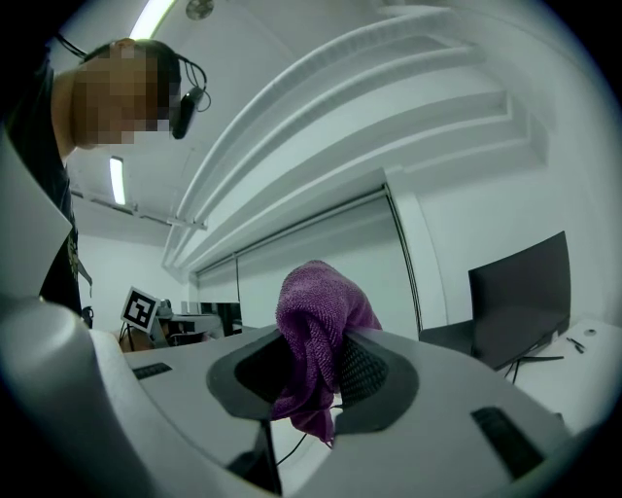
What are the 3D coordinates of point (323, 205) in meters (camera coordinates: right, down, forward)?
(0.062, -0.301, 1.021)

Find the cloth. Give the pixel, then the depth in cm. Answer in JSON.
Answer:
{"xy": [317, 336], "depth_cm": 7.8}

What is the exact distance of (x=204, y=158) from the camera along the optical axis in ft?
5.66

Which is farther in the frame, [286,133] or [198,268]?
[198,268]

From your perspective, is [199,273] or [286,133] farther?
[199,273]

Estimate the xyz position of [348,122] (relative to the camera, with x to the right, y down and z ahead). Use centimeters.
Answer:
(20.8, -77.0, 72.6)

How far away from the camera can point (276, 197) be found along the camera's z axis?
113.7cm

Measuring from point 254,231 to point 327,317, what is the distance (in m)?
1.33

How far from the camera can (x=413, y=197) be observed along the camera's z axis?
0.60 meters

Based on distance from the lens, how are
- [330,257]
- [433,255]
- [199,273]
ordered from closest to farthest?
[433,255]
[330,257]
[199,273]

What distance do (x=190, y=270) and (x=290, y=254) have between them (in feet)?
8.21

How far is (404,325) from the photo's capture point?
2.345ft

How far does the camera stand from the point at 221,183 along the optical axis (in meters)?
0.95

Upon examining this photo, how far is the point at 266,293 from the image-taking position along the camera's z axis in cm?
134.1

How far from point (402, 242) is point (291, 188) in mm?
861

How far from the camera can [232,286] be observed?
1704 millimetres

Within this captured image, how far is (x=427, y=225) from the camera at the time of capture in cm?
57.6

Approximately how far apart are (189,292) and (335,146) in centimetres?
326.2
